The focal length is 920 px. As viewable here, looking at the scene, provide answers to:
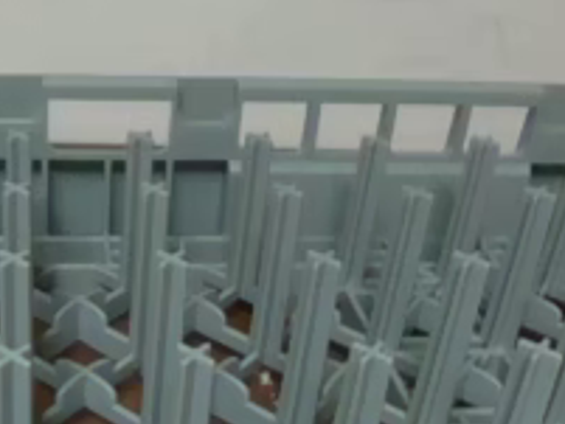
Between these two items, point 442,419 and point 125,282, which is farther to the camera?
point 125,282

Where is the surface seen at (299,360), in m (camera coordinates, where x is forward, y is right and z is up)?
(0.346, 0.005, -0.056)

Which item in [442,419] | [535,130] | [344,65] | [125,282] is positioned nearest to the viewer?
[442,419]

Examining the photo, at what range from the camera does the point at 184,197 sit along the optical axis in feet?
1.50

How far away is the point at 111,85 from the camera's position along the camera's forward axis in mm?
431

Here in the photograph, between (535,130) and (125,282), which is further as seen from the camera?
(535,130)

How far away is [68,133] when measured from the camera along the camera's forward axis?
1.539 feet

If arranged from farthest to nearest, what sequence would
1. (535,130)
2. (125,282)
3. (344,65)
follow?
(344,65), (535,130), (125,282)

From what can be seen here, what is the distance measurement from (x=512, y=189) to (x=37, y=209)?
0.23 m

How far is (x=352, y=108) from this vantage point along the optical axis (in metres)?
0.57

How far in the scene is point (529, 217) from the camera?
443 mm

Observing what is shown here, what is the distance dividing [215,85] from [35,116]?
0.09 metres

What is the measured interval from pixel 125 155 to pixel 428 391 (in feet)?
0.58

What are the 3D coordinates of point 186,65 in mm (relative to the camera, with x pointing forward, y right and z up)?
(596, -63, 95)

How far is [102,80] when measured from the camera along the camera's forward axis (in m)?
0.43

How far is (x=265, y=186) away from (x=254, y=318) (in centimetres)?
6.5

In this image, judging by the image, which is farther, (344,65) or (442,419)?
(344,65)

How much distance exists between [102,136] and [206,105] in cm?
6.9

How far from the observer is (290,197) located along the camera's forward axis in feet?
1.32

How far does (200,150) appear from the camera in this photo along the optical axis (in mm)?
449

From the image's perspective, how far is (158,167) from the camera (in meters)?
0.45

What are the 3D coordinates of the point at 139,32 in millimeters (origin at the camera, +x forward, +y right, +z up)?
(580, -92, 114)

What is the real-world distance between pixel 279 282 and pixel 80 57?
0.25 metres
